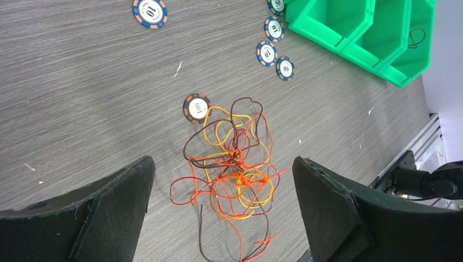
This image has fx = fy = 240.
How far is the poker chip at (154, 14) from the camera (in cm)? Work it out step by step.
Real size ≈ 3.9 cm
Endpoints: (134, 14), (167, 14)
Size in the image = 167 - 134 = 33 px
Depth = focal length · real size / size in the image = 240 · 3.9 / 33 = 28.4 cm
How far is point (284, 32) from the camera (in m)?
0.394
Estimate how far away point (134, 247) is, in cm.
11.4
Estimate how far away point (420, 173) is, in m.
0.529
